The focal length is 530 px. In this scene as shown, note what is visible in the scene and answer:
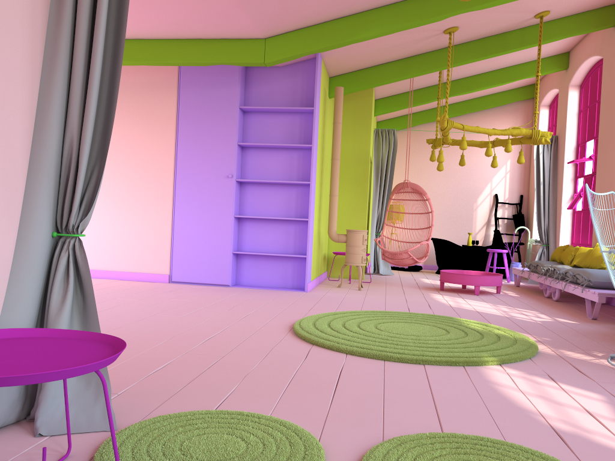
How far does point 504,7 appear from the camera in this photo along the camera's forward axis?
6599 mm

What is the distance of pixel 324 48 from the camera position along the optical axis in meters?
5.96

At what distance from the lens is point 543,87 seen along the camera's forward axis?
1086 cm

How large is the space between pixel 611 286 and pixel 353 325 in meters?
3.32

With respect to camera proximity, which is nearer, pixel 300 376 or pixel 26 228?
pixel 26 228

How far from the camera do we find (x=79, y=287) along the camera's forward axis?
234 centimetres

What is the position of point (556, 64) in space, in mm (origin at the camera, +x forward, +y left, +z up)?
(9360, -4375, 3026)

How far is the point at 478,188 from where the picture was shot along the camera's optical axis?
11706 millimetres

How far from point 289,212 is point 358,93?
2930 mm

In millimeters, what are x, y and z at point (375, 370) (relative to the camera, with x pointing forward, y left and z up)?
(3204, -406, -803)

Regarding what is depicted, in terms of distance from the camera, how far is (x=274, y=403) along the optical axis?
2.51m

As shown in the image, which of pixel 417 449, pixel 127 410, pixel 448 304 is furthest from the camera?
pixel 448 304

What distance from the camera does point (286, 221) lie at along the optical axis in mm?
7042

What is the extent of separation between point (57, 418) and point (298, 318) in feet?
9.54

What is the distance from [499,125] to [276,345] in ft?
31.5

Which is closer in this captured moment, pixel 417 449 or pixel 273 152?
pixel 417 449

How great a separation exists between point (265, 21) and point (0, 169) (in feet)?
13.5

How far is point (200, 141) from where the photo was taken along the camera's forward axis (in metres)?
6.94

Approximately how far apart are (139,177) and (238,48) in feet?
7.38

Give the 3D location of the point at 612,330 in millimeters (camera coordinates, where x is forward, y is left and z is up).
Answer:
(5044, -2886, -889)

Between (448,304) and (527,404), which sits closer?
(527,404)

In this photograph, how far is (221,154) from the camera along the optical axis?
6.90 m

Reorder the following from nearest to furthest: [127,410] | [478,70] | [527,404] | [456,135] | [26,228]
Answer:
[26,228]
[127,410]
[527,404]
[478,70]
[456,135]
